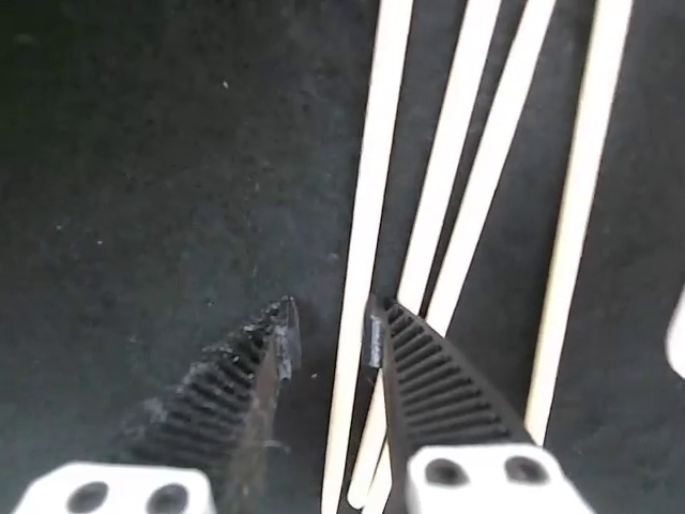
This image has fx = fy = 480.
For my depth test, please say which of the others at pixel column 578, row 215 and the spot at pixel column 193, row 419 is the farther object. -> others at pixel column 578, row 215
For my depth test, please say which of the spot at pixel column 256, row 189 and the spot at pixel column 639, row 487 is the farther object. -> spot at pixel column 639, row 487
For my depth test, please say which of the spot at pixel column 439, row 475 and the spot at pixel column 153, row 105 is the farther object. -> spot at pixel column 153, row 105
For my depth test, please say which of the spot at pixel column 106, row 481 and the spot at pixel column 219, row 141 is the farther object. -> spot at pixel column 219, row 141
How much distance lies between the spot at pixel column 256, row 189 and the others at pixel column 578, row 215, point to point? (in centimeters) Just the number. -> 7.7
Between the spot at pixel column 219, row 141 and the spot at pixel column 193, row 419, what's the distance? (in centimeters) Just the number. -> 5.8
Tell me the distance between the spot at pixel column 106, row 481 and the spot at pixel column 639, row 487. (in centimeters) Just the number. -> 16.8
